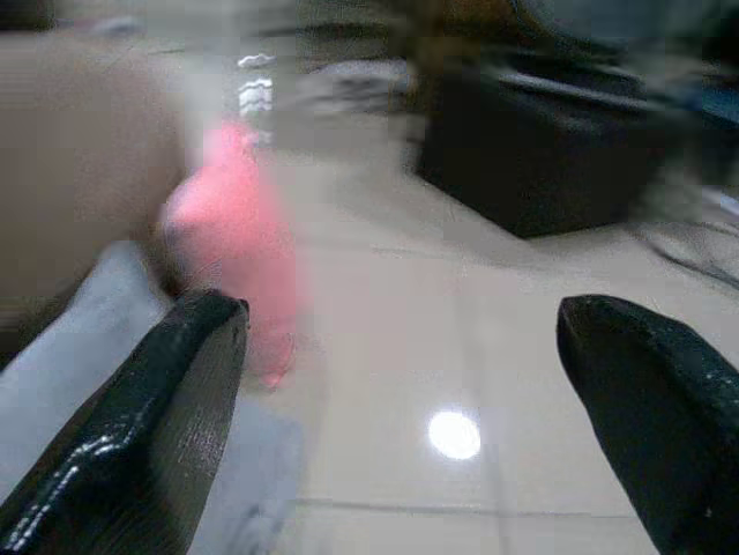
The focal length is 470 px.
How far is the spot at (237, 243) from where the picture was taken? It's 584 millimeters away.
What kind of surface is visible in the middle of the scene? A glossy, light-coloured tiled floor
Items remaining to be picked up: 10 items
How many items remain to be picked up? 10 items
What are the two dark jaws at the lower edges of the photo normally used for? Gripping and holding objects
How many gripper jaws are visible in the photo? There are two gripper jaws visible.
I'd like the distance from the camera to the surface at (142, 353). Estimated at 69 millimeters.
